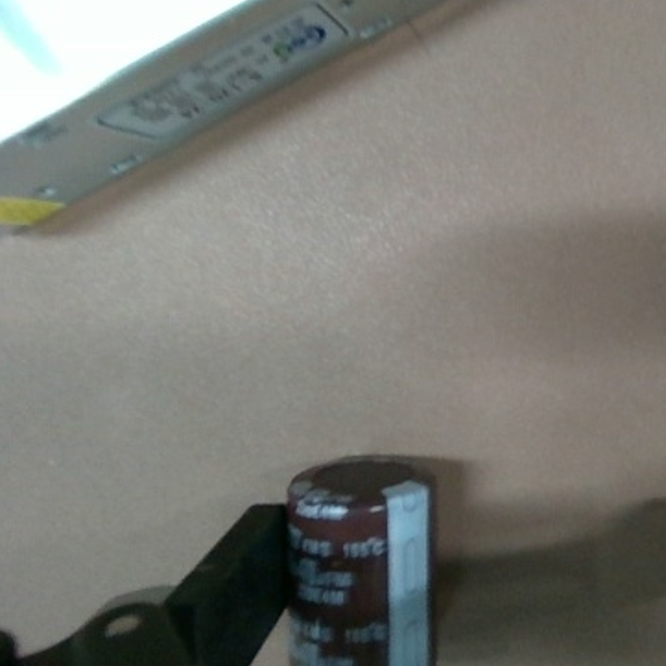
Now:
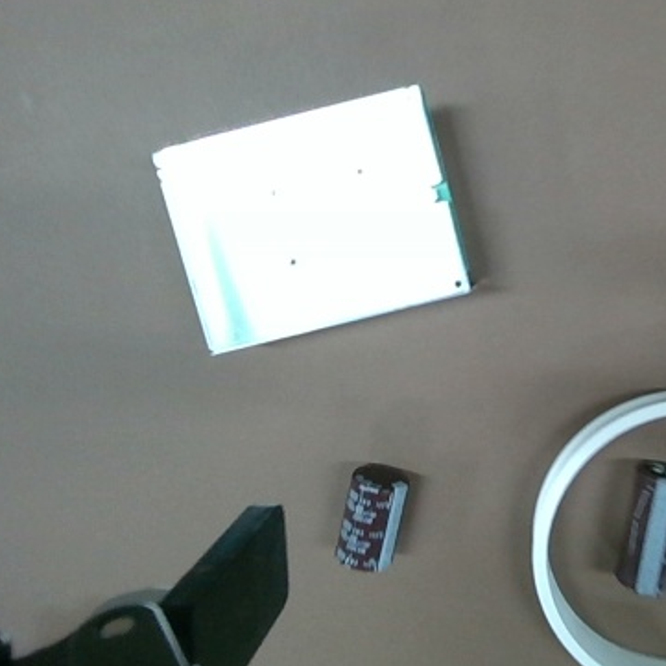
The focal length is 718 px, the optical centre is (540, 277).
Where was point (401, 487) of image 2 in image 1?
[409, 495]
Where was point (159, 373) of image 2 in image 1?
out of view
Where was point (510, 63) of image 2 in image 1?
out of view
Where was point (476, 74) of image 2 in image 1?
out of view
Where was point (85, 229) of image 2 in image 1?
out of view
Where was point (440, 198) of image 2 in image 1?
out of view
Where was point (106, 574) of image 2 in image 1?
out of view
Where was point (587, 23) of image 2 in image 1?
out of view
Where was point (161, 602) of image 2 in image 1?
on the gripper
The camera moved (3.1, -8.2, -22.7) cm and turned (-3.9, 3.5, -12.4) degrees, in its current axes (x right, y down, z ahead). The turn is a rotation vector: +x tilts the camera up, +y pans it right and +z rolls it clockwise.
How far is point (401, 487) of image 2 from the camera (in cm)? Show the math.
In image 1: (409, 495)
Lens distortion: small
With the camera's turn undone = (409, 495) rotated by (3.9, -3.5, 12.4) degrees = (327, 408)
Parallax in y = 408 - 487 = -79 px
Pixels from centre = 408 - 277 = 131 px
Depth = (focal length · move down - pixels from centre · move ahead) / parallax = (718 · (-8.2) - 131 · (-22.7)) / (-79) = (-5887.6 - (-2973.7)) / (-79) = -2913.9 / (-79) = 36.9 cm
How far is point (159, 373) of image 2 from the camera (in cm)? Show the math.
In image 1: out of view, so can't triangulate
Depth ≈ 38.2 cm
